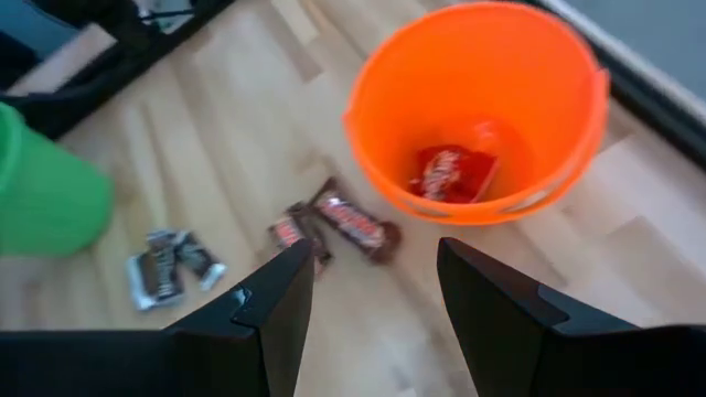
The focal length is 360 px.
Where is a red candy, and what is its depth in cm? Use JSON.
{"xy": [457, 170], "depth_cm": 30.5}
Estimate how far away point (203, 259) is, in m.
0.371
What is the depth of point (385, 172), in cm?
26.7
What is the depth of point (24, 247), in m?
0.370
